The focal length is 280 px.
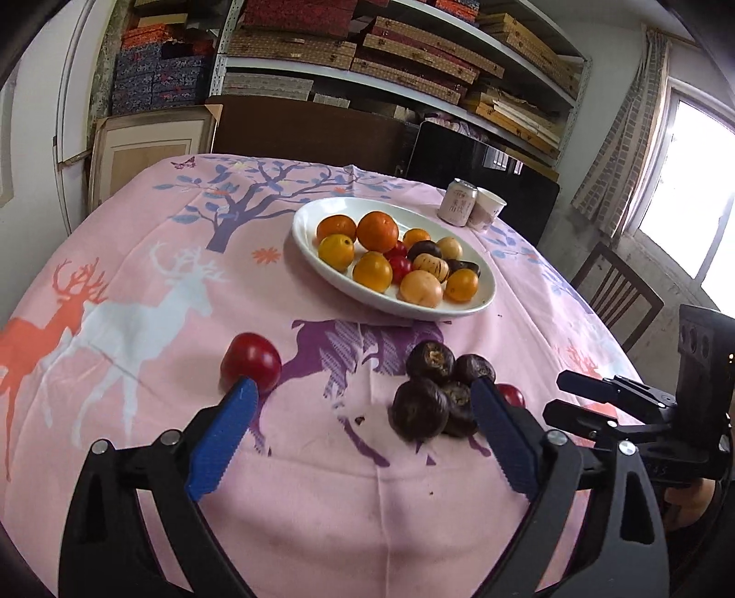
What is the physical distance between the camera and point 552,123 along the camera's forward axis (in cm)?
112.5

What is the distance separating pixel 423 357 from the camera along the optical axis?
0.716ft

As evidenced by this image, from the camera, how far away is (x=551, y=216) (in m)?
1.44

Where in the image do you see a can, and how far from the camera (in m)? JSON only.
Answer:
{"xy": [457, 203], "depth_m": 0.516}

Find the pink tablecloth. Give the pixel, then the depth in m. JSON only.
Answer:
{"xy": [138, 285], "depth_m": 0.197}

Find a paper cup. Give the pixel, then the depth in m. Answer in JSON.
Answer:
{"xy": [488, 211], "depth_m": 0.524}

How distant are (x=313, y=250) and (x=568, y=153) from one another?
6.128ft

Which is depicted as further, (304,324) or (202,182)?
(202,182)

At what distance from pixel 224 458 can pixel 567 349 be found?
0.41 m

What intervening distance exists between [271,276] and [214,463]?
0.715 ft

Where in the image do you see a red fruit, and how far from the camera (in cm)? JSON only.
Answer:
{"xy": [251, 361], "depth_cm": 15.7}

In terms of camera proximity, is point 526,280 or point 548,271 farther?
point 548,271

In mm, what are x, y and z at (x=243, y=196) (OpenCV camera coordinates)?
(-190, -169, 395)

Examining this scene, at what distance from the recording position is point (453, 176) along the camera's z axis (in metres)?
1.17

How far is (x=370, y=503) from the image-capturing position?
0.14 m

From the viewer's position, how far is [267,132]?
0.97 meters

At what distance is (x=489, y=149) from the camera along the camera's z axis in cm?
111.6

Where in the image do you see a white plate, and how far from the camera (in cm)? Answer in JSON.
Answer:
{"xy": [344, 280], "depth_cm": 23.4}

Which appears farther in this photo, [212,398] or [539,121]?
[539,121]

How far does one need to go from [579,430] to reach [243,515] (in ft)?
0.65

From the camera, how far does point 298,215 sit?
305mm

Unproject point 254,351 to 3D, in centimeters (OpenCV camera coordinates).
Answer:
(-6.6, 2.9, 16.0)
